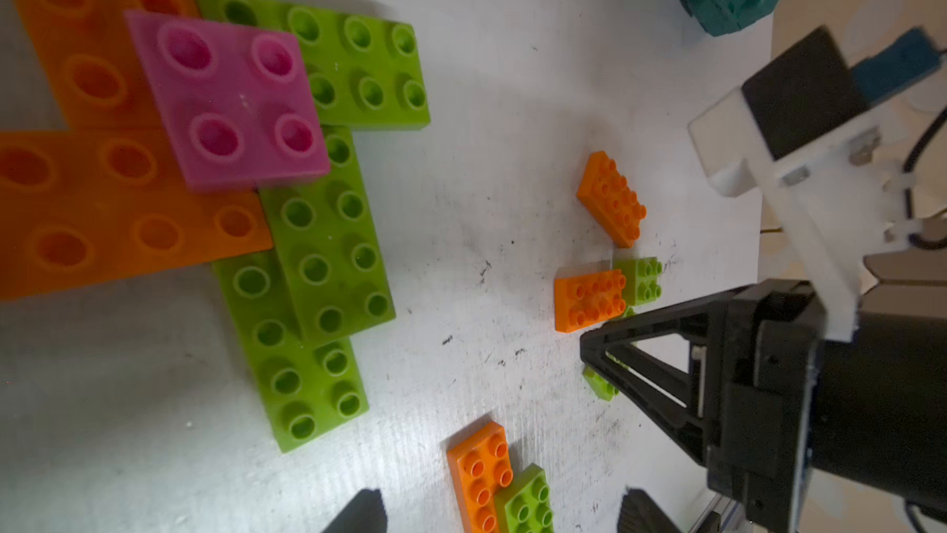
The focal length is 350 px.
Question: Which is nearer to the fingers' tips: the orange brick at pixel (608, 198) or the small green square at pixel (523, 511)?
Answer: small green square

Question: Left/right offset of the pink square brick at pixel (226, 73) with respect to the end effector? Report lengths in mm. Use signs: + is right.
Answer: -61

Question: Teleop check — nudging the hand 180mm forward, would it still be short of the lime-green brick at pixel (359, 53)? Answer yes or no.
Answer: no

Question: Gripper needs to go left or right to reach the lime-green brick at pixel (359, 53)?
Answer: left

Question: tcp to the pink square brick at pixel (226, 73) along the approach axis, how far
Report lengths in mm.
Answer: 30

